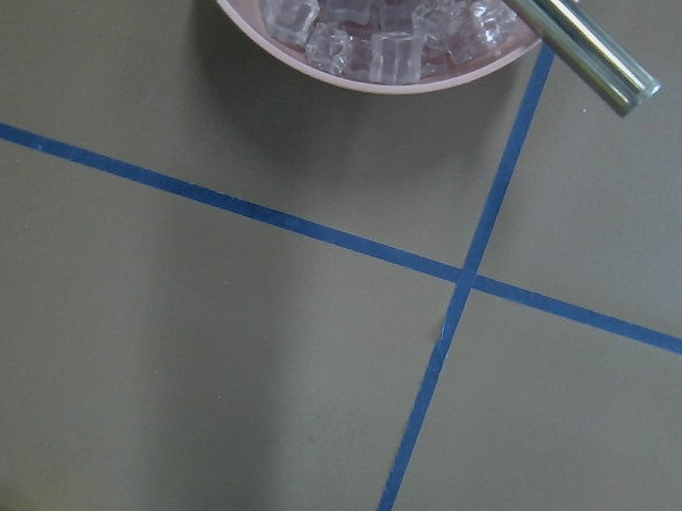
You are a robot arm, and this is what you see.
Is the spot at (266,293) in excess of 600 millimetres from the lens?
no
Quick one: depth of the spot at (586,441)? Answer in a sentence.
In camera coordinates, the spot at (586,441) has a depth of 374 millimetres.
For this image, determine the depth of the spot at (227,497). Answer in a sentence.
The image puts the spot at (227,497) at a depth of 383 millimetres.
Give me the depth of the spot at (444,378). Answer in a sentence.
The spot at (444,378) appears at a camera distance of 369 millimetres.
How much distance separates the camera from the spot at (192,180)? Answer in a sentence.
The camera sees the spot at (192,180) at a depth of 354 millimetres.
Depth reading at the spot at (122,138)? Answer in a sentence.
Seen from the camera, the spot at (122,138) lies at a depth of 350 millimetres.
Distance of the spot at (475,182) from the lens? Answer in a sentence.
Seen from the camera, the spot at (475,182) lies at a depth of 351 millimetres.
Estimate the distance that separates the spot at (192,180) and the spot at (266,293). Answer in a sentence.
The distance separating the spot at (192,180) and the spot at (266,293) is roughly 91 millimetres.
